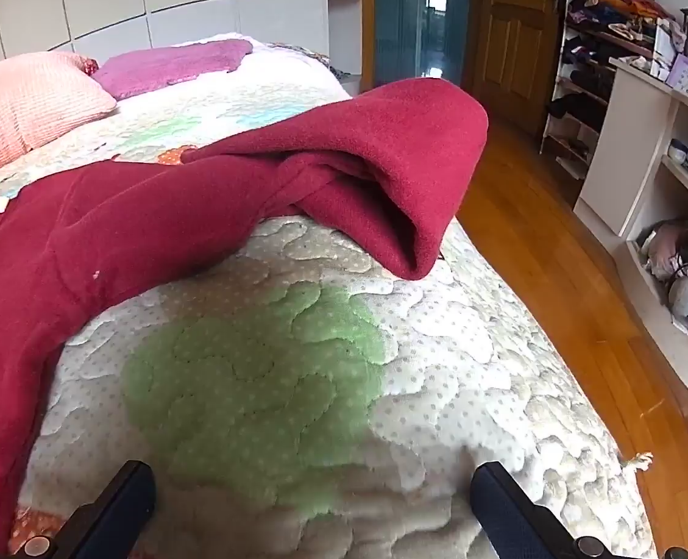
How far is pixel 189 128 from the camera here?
1.011 ft

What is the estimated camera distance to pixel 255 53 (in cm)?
68.7

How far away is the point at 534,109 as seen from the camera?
6.420ft

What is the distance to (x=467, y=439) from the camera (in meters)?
0.108

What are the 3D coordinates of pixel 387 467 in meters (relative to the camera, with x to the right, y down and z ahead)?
(0.014, 0.053, 0.099)

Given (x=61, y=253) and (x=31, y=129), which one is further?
(x=31, y=129)

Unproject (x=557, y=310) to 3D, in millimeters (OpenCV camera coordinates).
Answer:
(601, 57, 936)

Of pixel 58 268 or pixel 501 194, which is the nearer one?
pixel 58 268

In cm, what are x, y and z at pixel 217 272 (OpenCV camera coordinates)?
(-5.4, -0.4, 15.7)

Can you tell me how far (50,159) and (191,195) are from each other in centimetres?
34.6

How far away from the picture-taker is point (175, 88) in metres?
0.514

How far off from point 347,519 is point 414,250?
0.105 metres

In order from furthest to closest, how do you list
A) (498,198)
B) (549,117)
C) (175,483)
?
(549,117) → (498,198) → (175,483)

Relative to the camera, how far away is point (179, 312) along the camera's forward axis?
0.458 ft

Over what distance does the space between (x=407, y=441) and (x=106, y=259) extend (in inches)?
5.70

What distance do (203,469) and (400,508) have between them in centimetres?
5.9

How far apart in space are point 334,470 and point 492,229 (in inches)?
49.04

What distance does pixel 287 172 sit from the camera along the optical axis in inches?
6.09

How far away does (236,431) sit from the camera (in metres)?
0.104

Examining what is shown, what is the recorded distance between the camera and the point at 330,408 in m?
0.112

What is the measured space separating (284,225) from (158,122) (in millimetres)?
277

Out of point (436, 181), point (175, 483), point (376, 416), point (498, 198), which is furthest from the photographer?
point (498, 198)

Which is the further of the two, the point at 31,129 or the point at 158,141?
the point at 31,129
